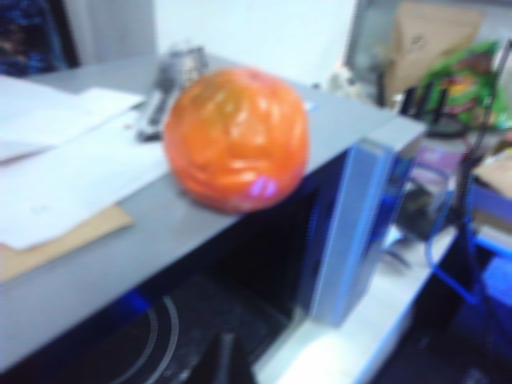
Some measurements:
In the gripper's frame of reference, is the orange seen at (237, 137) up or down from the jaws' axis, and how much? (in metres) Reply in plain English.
In the gripper's frame, the orange seen at (237, 137)'s up/down displacement from the approach line is 0.022 m up.

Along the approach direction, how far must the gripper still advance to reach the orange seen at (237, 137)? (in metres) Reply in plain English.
In the gripper's forward direction, the gap from the tips to the orange seen at (237, 137) measures 0.089 m.

